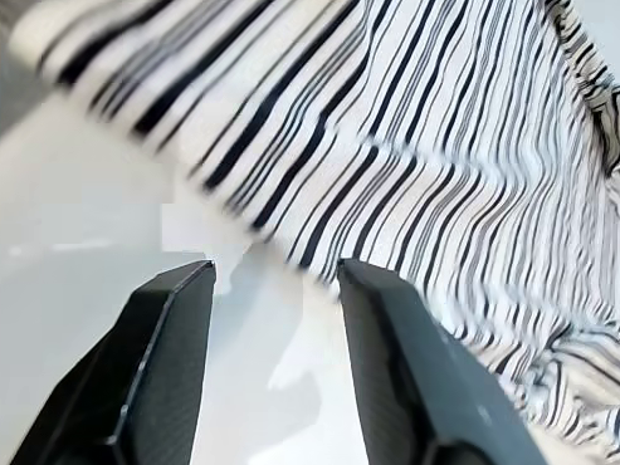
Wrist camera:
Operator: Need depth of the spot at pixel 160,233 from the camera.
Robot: 4.6 inches.
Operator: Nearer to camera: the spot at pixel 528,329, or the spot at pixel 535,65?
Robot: The spot at pixel 528,329.
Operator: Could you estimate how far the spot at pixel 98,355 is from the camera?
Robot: 2.4 inches.
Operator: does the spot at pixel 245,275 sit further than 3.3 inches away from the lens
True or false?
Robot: True.
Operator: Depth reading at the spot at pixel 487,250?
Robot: 8.1 inches.
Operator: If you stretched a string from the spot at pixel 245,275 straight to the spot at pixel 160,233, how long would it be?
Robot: 1.2 inches.
